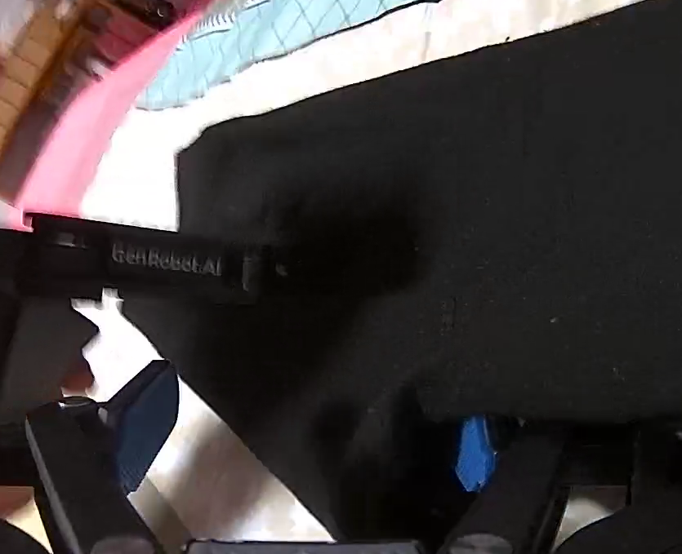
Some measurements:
(1) Where in the image do you see the pants, and how far from the camera (in cm)?
Solution: 616,187, 11.8 centimetres
